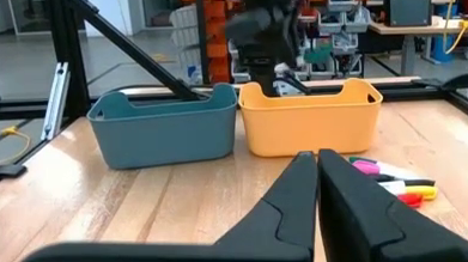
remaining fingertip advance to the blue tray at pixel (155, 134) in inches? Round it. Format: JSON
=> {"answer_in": 15}
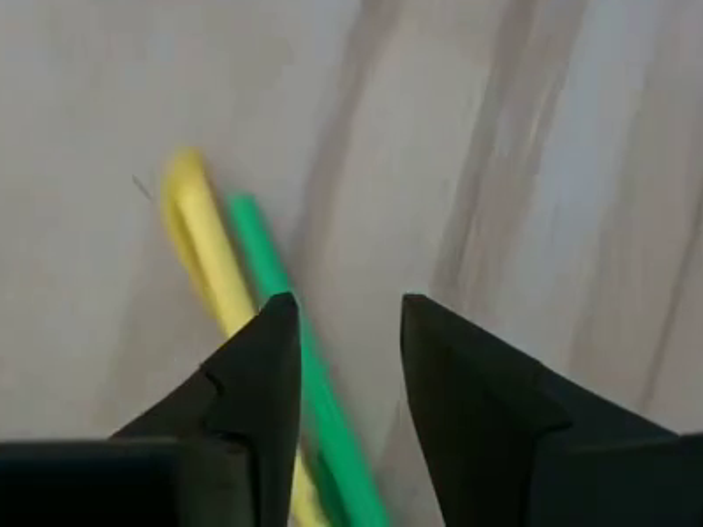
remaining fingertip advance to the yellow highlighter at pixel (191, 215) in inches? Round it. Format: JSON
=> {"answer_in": 3}
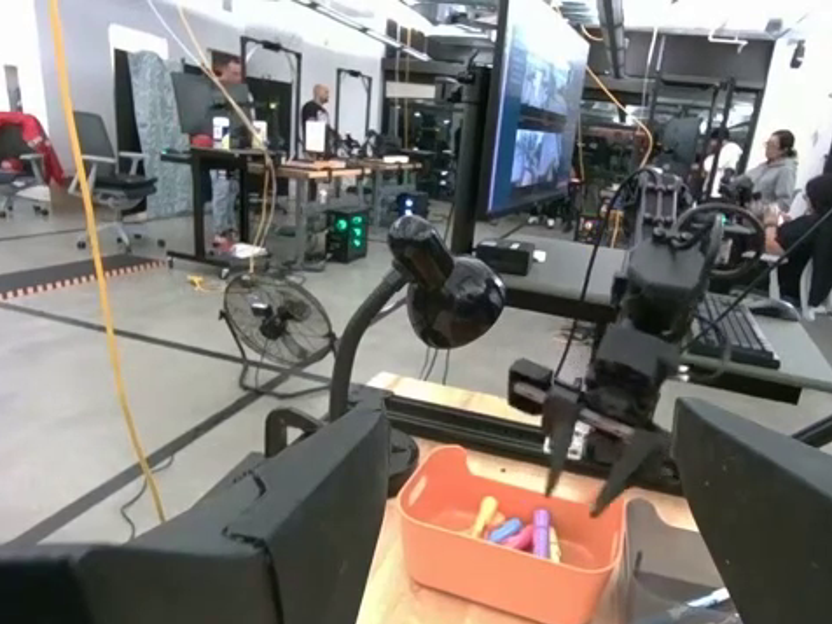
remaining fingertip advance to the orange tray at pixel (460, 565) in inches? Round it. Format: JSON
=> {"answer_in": 12}
